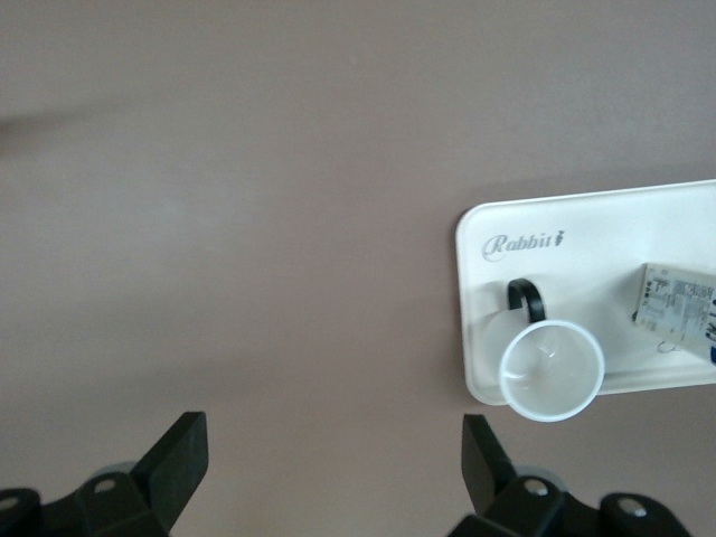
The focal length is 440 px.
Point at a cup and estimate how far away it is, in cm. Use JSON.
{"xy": [550, 370], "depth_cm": 47.1}
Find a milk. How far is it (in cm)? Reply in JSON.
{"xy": [681, 308], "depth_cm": 41.0}
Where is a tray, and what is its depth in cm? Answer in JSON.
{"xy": [582, 224], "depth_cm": 46.0}
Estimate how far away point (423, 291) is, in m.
0.472
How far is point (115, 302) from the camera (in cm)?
47.3
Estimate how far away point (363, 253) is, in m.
0.466
